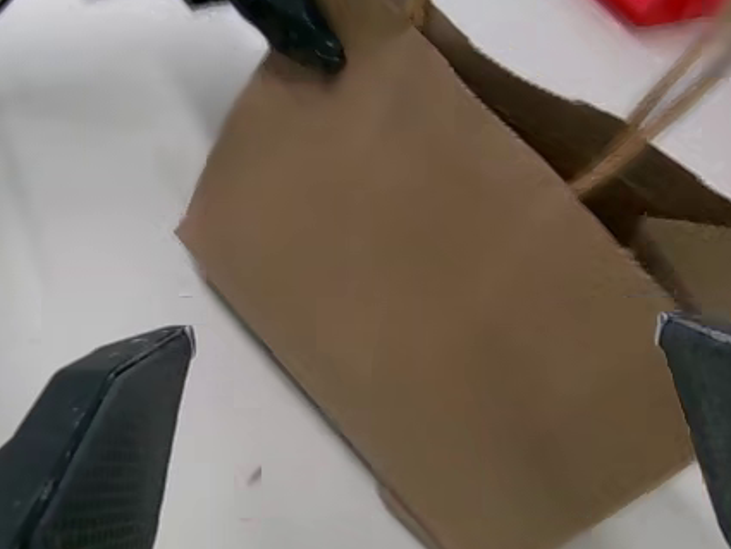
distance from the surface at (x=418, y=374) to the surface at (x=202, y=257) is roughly 119 mm
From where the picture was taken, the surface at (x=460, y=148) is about 211 mm away.
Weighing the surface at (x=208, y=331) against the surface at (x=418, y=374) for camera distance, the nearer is the surface at (x=418, y=374).
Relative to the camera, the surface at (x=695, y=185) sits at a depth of 175 mm.
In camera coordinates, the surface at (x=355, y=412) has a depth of 260 mm.
